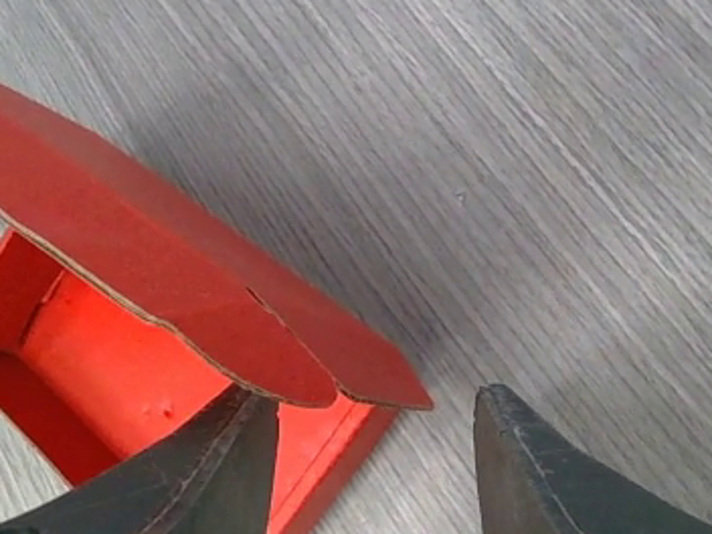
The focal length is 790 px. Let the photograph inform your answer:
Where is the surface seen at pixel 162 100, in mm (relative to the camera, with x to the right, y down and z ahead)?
(-63, -55, 265)

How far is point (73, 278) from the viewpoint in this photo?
10.49 inches

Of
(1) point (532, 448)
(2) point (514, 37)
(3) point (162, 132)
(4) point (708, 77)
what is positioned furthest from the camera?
(3) point (162, 132)

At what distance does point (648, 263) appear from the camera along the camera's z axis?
0.199 meters

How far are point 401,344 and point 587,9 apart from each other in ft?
0.344

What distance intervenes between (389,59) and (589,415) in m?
0.117

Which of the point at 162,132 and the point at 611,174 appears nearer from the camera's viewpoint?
the point at 611,174

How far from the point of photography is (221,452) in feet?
0.337

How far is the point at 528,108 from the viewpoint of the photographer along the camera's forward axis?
21.7 centimetres

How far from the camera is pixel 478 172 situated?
22.0 cm

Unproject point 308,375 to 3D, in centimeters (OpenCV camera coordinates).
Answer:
(-0.7, 1.7, 12.3)

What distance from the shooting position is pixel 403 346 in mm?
220

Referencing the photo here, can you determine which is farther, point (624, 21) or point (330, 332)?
point (624, 21)

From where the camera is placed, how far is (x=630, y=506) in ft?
0.273

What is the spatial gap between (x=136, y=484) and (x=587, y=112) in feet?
0.532

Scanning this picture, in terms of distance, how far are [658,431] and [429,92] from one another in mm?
112

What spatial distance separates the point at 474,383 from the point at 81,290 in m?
0.135

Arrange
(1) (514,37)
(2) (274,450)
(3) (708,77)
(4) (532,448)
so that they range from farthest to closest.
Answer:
1. (1) (514,37)
2. (3) (708,77)
3. (2) (274,450)
4. (4) (532,448)

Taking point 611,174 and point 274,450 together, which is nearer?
point 274,450

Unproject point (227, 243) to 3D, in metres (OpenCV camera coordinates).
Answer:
(-0.026, -0.005, 0.165)

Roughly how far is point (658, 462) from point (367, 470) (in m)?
0.077

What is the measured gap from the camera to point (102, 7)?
0.282m

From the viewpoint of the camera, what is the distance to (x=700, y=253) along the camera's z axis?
194mm
